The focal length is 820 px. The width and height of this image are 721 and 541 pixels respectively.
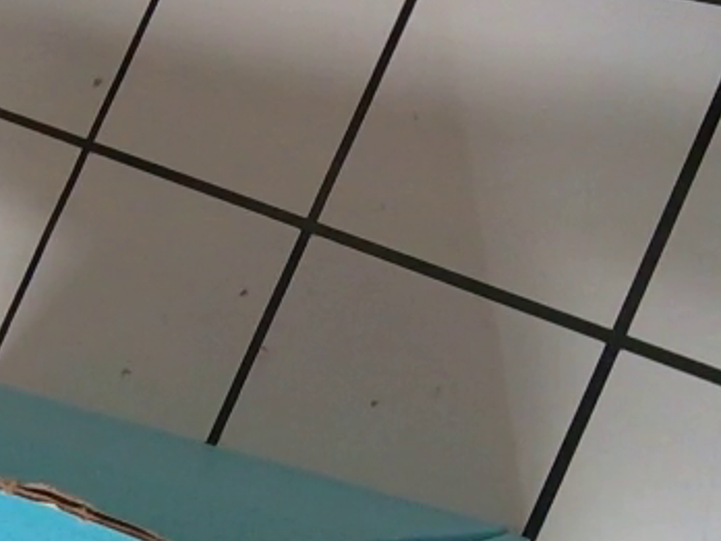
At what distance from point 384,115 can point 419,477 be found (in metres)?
0.114

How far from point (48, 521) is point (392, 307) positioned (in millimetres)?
164

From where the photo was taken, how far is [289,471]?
242mm

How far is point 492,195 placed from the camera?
0.249 m

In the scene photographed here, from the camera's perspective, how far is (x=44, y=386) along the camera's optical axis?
0.926 feet

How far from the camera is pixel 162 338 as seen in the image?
10.72 inches

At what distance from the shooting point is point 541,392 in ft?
0.749

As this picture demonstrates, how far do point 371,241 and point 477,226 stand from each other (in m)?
0.033

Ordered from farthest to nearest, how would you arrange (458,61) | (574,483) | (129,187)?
1. (129,187)
2. (458,61)
3. (574,483)

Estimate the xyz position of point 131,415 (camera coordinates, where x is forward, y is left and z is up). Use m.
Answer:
(0.268, 0.077, -0.049)

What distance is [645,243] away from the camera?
23.1 cm

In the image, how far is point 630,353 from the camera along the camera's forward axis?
0.224 metres

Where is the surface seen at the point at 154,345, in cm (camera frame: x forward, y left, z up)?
(27.3, 7.0, -2.5)

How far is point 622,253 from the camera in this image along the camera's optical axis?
0.761 ft

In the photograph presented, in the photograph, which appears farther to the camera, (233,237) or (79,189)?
(79,189)

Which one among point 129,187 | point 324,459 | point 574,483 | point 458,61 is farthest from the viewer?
point 129,187

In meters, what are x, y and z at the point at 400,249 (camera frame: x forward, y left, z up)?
(0.253, -0.012, 0.006)

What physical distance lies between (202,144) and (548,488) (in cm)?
16.2

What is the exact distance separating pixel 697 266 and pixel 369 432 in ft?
0.330

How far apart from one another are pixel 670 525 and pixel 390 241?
0.111 metres

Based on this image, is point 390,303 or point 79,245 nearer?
point 390,303

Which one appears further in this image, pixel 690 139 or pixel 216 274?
pixel 216 274

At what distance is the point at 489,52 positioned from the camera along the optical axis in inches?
10.29
